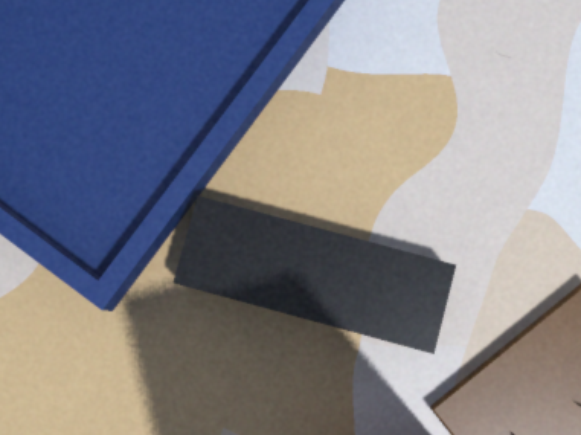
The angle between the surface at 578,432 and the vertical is 90 degrees.
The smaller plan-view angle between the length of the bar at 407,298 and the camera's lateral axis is 15 degrees.
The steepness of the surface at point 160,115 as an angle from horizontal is 0 degrees.
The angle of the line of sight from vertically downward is 7 degrees.
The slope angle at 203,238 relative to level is 0 degrees.
